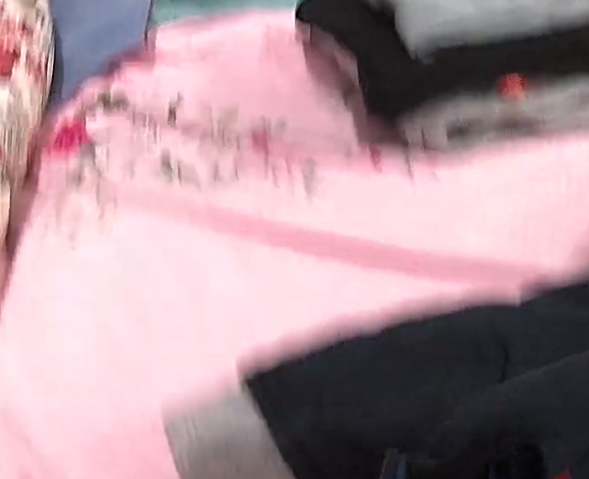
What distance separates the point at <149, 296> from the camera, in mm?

296 mm

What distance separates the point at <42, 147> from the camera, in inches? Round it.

18 in

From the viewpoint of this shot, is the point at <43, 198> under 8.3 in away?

no

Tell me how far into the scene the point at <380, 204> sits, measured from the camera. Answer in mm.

334 mm

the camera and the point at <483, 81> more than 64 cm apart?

no

